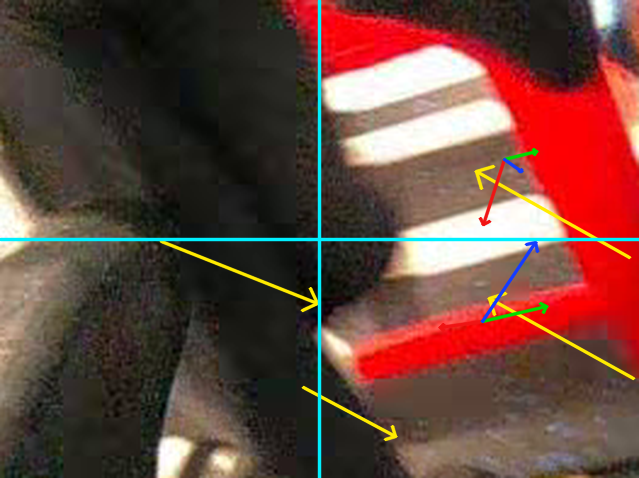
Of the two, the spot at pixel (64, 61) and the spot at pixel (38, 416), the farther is the spot at pixel (64, 61).
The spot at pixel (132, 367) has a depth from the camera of 3 inches.
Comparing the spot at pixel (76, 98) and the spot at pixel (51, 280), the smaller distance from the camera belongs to the spot at pixel (51, 280).
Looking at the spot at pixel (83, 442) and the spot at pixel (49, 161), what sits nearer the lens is the spot at pixel (83, 442).
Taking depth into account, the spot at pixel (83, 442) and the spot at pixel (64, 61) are 2 inches apart.
